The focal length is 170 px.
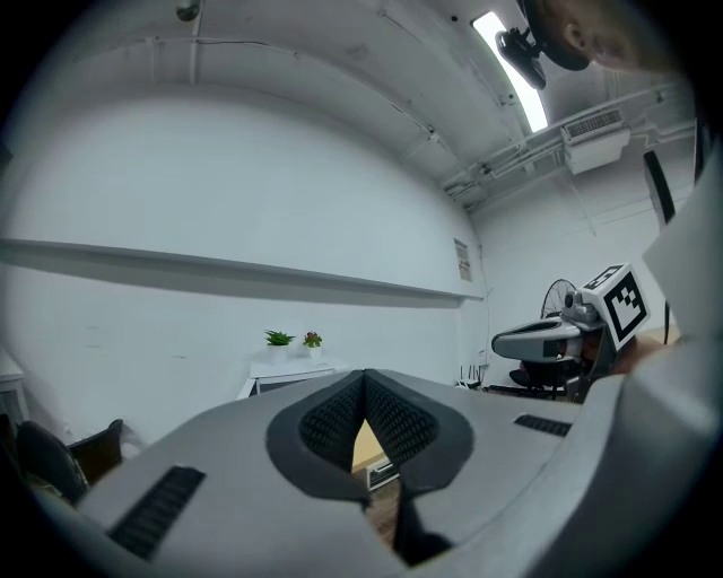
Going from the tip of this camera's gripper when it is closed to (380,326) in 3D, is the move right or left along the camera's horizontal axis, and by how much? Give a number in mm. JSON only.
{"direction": "right", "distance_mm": 130}

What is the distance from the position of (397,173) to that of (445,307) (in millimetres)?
1626

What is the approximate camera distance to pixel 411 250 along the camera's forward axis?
1471 millimetres

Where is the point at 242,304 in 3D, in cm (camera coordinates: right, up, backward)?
(-66.7, -8.8, -83.1)

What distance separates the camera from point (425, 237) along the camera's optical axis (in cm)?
164.4

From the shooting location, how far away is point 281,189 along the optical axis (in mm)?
904

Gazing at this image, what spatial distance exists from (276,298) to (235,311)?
0.240m

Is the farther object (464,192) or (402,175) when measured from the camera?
(464,192)

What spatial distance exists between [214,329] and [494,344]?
1.106 m

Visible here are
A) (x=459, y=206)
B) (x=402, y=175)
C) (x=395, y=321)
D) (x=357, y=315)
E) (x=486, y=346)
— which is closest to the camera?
(x=357, y=315)

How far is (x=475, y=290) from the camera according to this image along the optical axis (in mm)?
2124

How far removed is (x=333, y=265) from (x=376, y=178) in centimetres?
101.1

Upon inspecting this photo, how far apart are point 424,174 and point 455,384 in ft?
9.129

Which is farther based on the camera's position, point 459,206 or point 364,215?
point 459,206

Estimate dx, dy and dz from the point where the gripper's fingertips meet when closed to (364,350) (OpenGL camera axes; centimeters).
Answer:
(0.4, -40.2, -109.5)

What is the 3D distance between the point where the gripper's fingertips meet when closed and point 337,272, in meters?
0.933

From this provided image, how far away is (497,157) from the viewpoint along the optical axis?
1.530 meters

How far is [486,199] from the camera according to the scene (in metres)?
2.343

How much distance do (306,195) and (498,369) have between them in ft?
10.223

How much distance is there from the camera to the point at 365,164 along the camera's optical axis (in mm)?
1376

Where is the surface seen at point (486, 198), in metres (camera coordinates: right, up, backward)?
(2.094, 1.536, -2.318)

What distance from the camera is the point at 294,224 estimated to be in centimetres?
91.7

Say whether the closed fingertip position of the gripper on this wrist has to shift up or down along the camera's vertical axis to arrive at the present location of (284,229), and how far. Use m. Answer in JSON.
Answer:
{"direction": "up", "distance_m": 0.383}

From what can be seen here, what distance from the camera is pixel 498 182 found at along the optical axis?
1.992 metres

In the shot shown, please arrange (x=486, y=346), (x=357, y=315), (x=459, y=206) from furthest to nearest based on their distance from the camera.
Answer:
(x=459, y=206)
(x=486, y=346)
(x=357, y=315)

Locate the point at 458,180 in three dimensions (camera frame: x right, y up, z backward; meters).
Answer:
(1.390, 1.585, -2.050)
